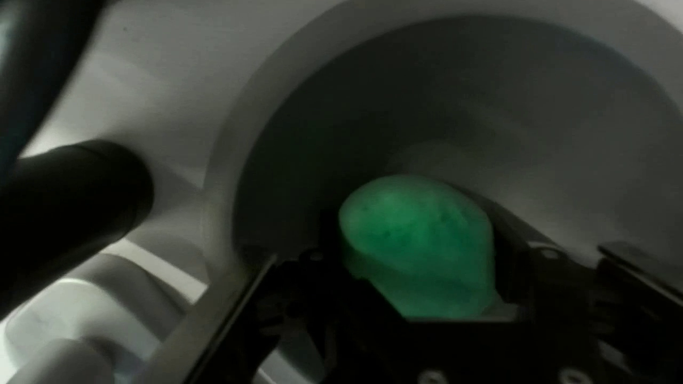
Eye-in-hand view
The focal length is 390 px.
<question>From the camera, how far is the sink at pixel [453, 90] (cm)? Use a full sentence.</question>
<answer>Looking through the camera, the sink at pixel [453, 90] is about 11.9 cm away.</answer>
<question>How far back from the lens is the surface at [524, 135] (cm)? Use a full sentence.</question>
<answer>The surface at [524, 135] has a depth from the camera of 12.3 cm.</answer>
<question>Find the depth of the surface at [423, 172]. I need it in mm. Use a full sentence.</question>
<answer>The distance from the camera to the surface at [423, 172] is 134 mm.</answer>
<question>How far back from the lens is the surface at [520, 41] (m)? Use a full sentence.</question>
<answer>The depth of the surface at [520, 41] is 0.107 m.</answer>
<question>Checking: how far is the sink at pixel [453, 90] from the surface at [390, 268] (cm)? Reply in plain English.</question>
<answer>Straight-line distance, the sink at pixel [453, 90] to the surface at [390, 268]: 5.7 cm.</answer>
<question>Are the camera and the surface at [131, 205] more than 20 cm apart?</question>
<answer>No.</answer>
